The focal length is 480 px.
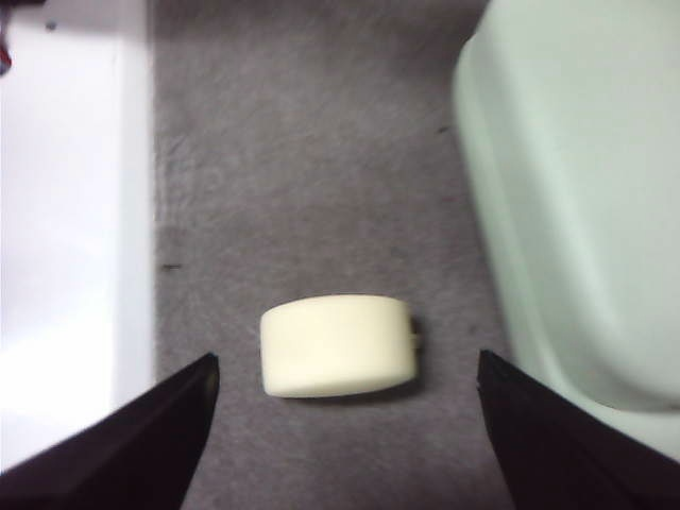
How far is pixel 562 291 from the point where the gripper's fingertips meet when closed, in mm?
74

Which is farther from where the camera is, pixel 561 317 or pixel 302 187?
pixel 302 187

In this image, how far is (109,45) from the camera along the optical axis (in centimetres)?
26.6

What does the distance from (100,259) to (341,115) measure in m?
0.14

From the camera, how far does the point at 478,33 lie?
192mm

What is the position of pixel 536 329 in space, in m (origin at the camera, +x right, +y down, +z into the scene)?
(0.066, 0.027, 0.170)

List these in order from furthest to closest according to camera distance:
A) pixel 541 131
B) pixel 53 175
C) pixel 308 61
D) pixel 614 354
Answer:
pixel 308 61 → pixel 53 175 → pixel 541 131 → pixel 614 354

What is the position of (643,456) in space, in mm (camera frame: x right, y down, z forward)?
(46, 32, 75)

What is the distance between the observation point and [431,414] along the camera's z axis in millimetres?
208

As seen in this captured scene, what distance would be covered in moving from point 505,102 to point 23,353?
22.2cm

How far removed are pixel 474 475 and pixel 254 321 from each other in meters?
0.12

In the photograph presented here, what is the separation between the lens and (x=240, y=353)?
0.697ft

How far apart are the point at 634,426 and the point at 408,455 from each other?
0.09 m

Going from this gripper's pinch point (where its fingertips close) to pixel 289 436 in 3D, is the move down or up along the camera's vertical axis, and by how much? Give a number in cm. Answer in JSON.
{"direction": "down", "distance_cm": 4.7}

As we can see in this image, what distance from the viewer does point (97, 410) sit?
0.20 m

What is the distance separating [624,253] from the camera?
0.14 meters

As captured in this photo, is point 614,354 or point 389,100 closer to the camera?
point 614,354

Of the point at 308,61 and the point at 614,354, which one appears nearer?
the point at 614,354

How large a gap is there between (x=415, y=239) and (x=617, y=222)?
101 millimetres

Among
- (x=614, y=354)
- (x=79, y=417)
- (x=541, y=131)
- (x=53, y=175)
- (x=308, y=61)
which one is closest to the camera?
(x=614, y=354)

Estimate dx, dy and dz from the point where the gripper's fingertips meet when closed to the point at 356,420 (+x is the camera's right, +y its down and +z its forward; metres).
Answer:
(0.002, 0.042, 0.082)

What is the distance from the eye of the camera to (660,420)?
15.6 cm

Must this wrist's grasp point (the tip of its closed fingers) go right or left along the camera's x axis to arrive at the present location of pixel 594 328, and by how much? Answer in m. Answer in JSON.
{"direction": "right", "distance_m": 0.071}

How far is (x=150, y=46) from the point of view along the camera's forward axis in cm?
26.7

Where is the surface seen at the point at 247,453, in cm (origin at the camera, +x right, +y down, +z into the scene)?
(-4.2, 8.3, 19.9)

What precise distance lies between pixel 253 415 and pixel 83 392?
0.07 m

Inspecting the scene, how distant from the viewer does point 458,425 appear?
207 mm
